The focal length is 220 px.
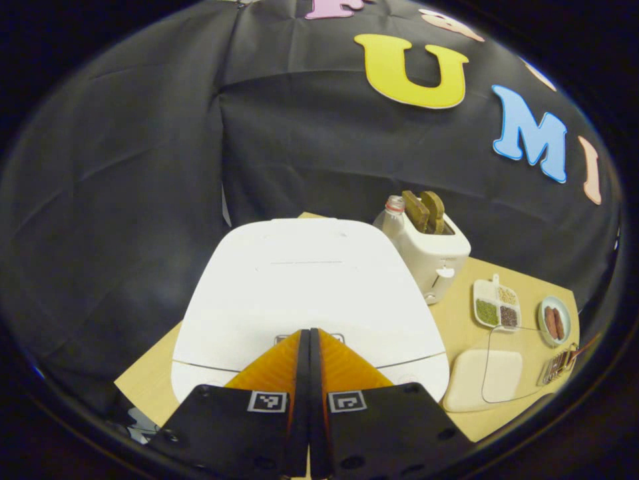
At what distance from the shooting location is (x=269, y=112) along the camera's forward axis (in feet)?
2.000

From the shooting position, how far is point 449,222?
1.331ft

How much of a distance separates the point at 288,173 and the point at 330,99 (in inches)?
13.38

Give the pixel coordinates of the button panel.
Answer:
[337,337]

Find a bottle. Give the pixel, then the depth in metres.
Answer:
[393,209], 0.373 metres

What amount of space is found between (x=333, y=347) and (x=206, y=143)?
0.845 metres

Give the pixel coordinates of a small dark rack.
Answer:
(559, 364)

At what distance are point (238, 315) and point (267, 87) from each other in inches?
31.34

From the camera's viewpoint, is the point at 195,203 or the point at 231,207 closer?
the point at 195,203

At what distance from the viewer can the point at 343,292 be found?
0.206 metres

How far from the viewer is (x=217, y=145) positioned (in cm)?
69.2

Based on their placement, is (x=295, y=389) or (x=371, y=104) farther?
(x=371, y=104)

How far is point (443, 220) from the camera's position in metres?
0.415

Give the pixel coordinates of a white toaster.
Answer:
(430, 257)

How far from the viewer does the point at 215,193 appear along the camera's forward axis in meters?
0.774

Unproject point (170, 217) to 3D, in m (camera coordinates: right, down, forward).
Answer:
(-0.530, -0.093, 0.617)

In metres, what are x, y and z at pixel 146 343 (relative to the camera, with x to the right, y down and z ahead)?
(-0.720, 0.492, 0.561)

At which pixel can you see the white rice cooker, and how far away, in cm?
(307, 280), 21.6 cm

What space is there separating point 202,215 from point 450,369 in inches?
36.83

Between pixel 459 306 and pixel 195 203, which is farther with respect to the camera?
pixel 195 203

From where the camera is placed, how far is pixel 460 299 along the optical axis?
0.409 meters

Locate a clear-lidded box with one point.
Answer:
[484, 377]

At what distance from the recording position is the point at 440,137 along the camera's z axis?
0.497 meters
